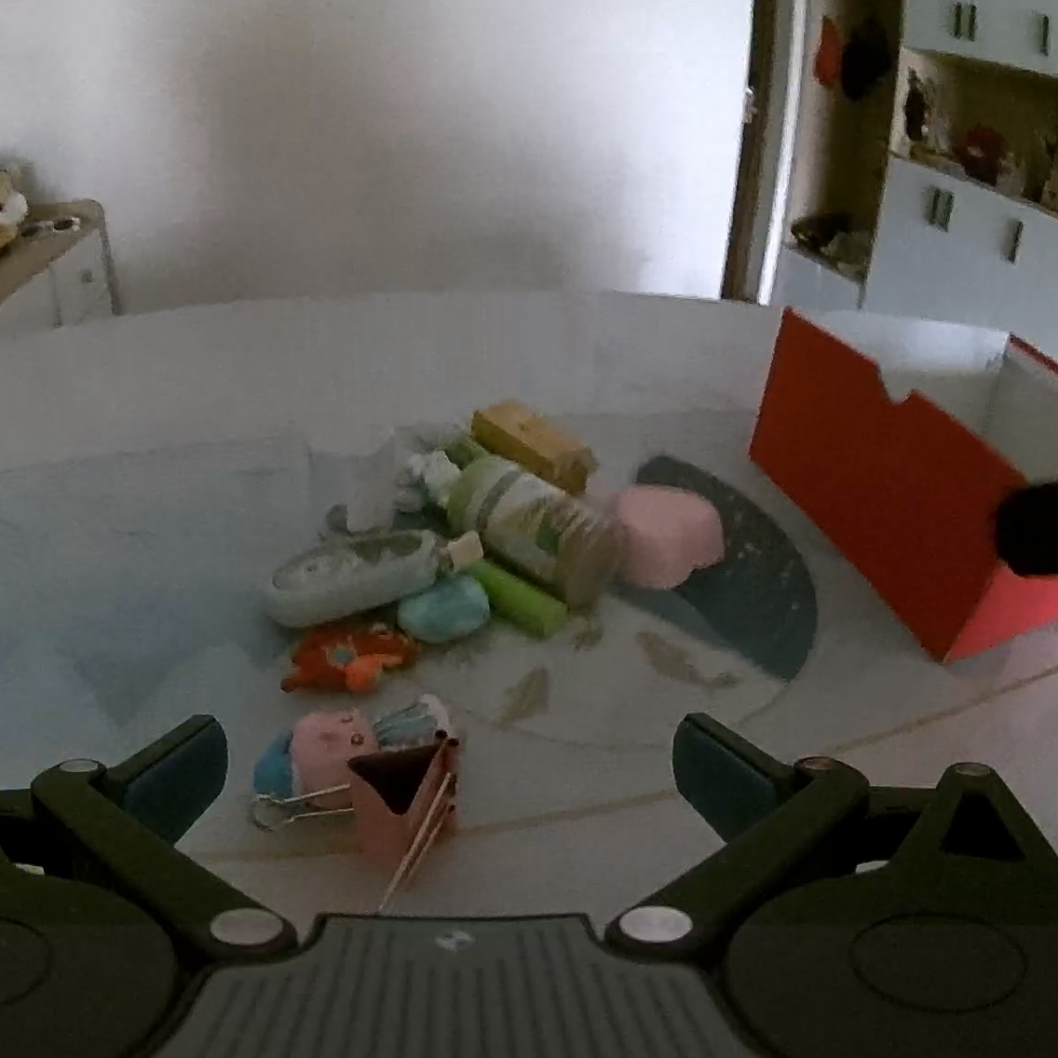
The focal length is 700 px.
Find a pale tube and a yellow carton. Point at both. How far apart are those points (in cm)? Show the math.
Pale tube: pixel (357, 576), depth ≈ 28.0 cm
Yellow carton: pixel (534, 440), depth ≈ 36.8 cm
Offset in the image plane ≈ 10.7 cm
Depth offset = 36.8 − 28.0 = 8.8 cm
Distance = √(offset in the image plane² + depth offset²) = √(10.7² + 8.8²) = 13.9 cm
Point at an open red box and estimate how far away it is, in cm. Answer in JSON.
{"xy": [878, 470], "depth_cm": 30.6}
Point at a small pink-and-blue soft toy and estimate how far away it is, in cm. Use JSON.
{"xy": [325, 753], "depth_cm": 20.7}
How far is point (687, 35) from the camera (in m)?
0.99
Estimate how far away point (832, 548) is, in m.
0.35
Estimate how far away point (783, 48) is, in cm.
208.3
